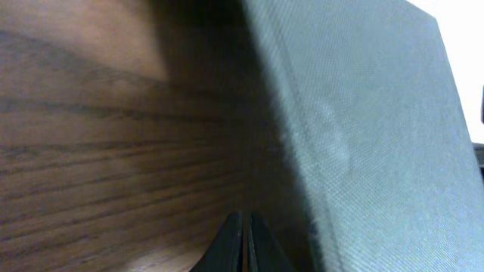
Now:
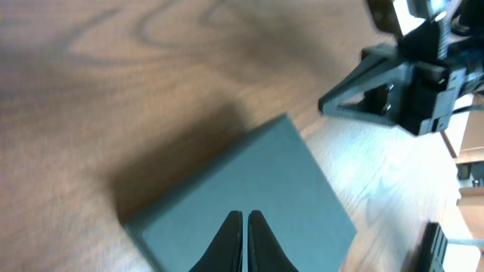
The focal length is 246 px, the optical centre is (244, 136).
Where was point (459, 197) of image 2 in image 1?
out of view
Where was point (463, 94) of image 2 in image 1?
out of view
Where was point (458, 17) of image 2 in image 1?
out of view
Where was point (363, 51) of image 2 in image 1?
out of view
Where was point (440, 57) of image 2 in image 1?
out of view
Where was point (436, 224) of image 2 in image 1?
out of view
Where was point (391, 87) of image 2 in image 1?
out of view
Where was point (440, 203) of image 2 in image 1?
out of view
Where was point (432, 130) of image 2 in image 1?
out of view
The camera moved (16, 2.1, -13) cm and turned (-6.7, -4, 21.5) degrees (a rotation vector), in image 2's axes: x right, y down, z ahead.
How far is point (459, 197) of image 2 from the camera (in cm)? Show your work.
In image 1: out of view, so can't triangulate
Estimated depth ≈ 78.9 cm
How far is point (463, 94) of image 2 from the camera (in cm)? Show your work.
In image 1: out of view, so can't triangulate
Estimated depth ≈ 23.3 cm
